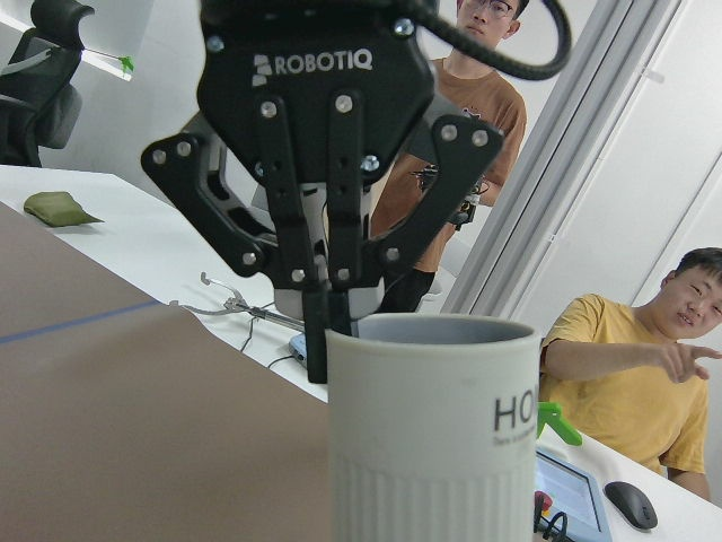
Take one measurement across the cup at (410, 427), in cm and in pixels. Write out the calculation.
Real span ~ 6.9 cm
Endpoints: (329, 427), (535, 427)
Apparent span = 535 - 329 = 206 px
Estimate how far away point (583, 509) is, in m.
0.856
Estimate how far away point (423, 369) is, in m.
0.157
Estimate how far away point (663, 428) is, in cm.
139.6
